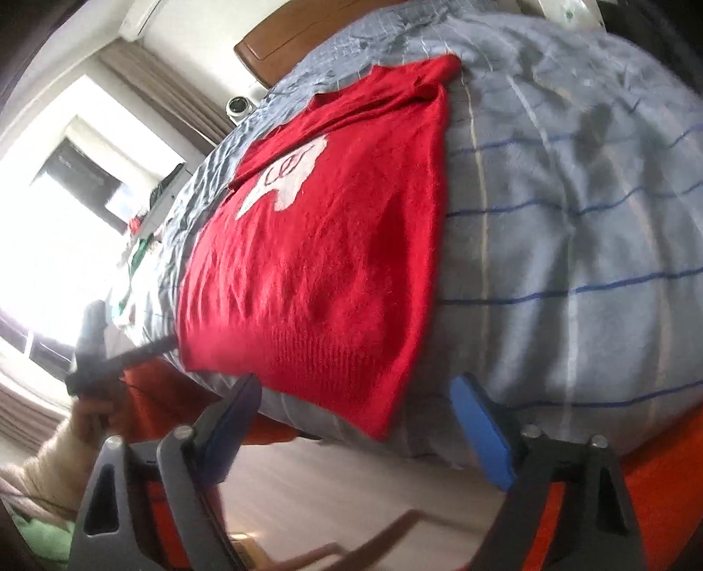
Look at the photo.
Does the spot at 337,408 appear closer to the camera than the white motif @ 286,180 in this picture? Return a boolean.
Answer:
True
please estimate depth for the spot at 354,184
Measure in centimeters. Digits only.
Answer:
18.7
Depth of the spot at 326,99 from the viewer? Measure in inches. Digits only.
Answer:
14.9
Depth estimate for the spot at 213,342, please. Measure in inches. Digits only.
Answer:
10.1
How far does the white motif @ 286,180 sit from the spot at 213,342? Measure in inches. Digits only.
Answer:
7.4
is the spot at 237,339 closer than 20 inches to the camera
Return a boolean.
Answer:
True
